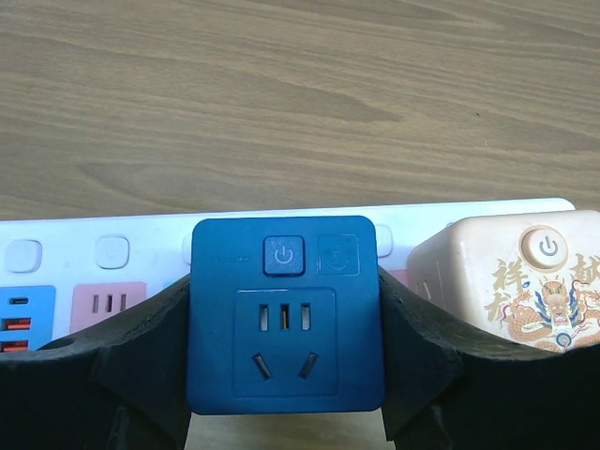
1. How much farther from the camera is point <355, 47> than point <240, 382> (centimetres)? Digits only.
11.3
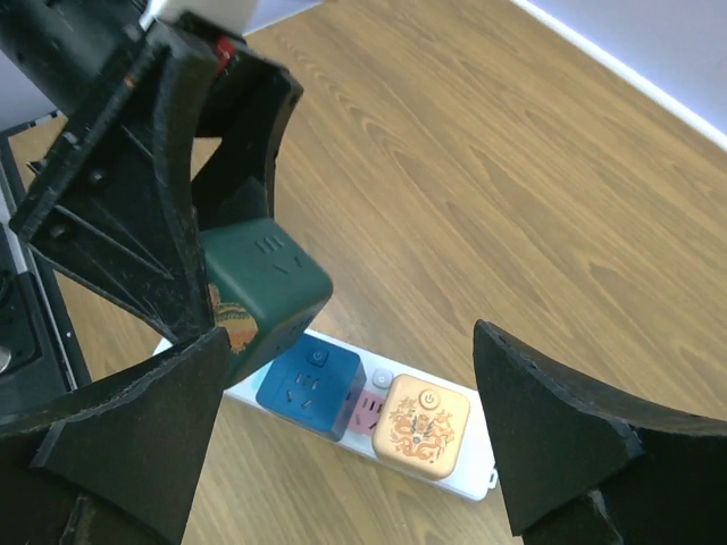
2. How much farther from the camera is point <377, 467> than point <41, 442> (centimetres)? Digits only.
30.4
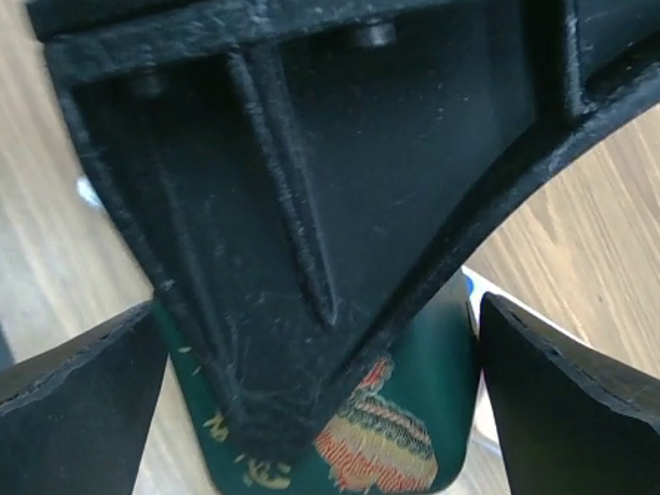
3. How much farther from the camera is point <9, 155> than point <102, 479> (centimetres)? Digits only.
20.2
